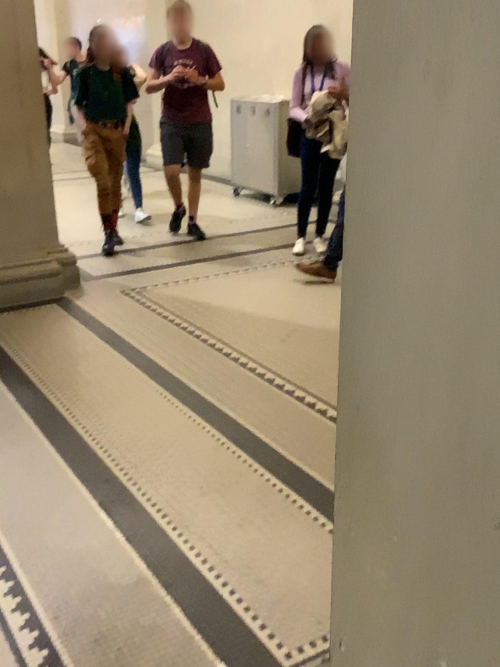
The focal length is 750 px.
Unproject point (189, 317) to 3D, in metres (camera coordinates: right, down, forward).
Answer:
(-0.36, -0.09, 4.41)

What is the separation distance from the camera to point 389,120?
0.91 metres

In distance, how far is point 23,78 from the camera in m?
4.46

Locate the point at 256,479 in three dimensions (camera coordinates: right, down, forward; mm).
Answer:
(22, 527, 2726)

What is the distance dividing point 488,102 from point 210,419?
8.23ft

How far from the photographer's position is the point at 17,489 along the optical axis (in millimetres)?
2672

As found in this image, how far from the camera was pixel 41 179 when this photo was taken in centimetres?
471

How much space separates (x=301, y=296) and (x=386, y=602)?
146 inches

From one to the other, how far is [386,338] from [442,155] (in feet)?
0.81

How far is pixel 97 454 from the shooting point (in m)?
2.91

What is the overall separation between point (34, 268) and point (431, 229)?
4.21 m

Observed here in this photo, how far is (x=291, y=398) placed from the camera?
11.1 ft

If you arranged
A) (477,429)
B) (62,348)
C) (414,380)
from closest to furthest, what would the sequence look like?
(477,429)
(414,380)
(62,348)

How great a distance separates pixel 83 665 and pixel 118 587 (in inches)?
11.9

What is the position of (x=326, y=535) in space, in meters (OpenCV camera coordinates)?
(0.25, 0.65, 2.43)

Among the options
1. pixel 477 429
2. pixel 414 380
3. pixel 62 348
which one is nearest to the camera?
pixel 477 429

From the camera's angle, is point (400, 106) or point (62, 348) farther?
point (62, 348)

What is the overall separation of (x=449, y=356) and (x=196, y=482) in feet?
6.33

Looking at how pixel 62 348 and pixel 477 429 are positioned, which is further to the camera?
pixel 62 348

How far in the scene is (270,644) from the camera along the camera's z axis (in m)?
1.96

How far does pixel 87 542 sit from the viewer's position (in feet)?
7.79

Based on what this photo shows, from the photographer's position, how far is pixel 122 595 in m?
2.14
